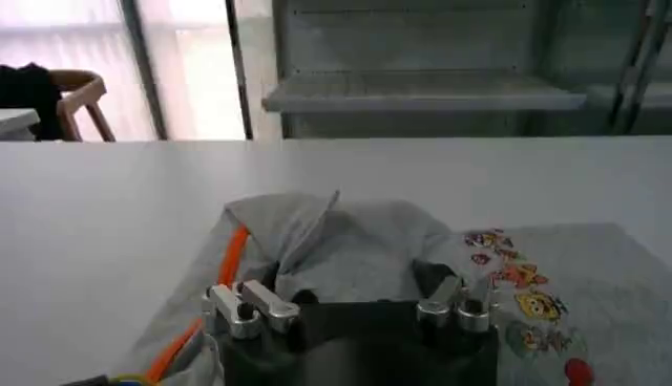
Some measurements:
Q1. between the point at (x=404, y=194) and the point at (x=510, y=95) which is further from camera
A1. The point at (x=510, y=95)

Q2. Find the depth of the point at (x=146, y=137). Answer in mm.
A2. 1779 mm

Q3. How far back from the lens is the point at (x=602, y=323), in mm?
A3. 192 mm

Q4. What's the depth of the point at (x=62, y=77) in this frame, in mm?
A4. 1487 mm

